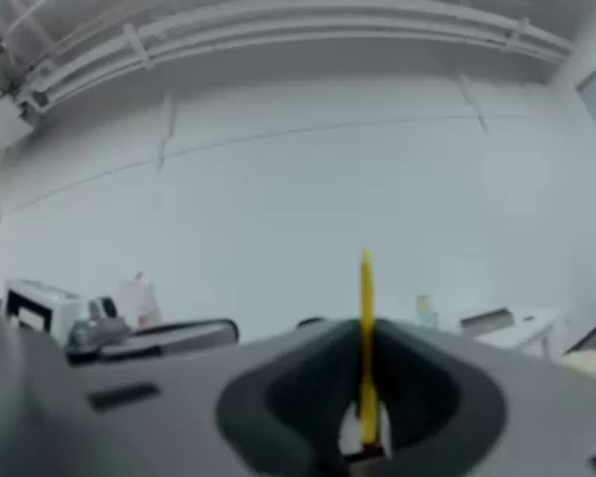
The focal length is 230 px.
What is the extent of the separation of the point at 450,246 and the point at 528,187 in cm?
91.2

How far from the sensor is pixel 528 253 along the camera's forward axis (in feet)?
3.68

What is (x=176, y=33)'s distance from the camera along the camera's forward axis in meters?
1.22

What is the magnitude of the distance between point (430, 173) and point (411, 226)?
15.62 inches

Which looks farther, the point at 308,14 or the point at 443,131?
the point at 443,131

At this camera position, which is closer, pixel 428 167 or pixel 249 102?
pixel 428 167

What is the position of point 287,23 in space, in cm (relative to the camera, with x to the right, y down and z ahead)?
(-15.4, -133.2, 114.4)

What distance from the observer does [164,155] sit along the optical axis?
1.56m

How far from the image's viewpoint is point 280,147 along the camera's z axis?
1.46m

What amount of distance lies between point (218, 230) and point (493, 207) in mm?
1811

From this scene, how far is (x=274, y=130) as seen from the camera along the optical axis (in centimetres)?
149.0

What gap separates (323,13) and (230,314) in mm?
1937

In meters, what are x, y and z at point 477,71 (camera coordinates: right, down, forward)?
(1.589, -1.558, 1.379)

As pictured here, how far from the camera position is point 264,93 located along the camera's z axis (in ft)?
5.12

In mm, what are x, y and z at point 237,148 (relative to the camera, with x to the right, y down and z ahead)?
(-420, -573, 1496)

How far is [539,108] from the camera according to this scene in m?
1.22

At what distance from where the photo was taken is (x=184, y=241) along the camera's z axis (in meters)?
1.44

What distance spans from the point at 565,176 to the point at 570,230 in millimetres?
522

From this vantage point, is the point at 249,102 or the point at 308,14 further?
the point at 249,102

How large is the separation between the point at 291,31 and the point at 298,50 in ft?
1.49

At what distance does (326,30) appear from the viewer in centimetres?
119.1
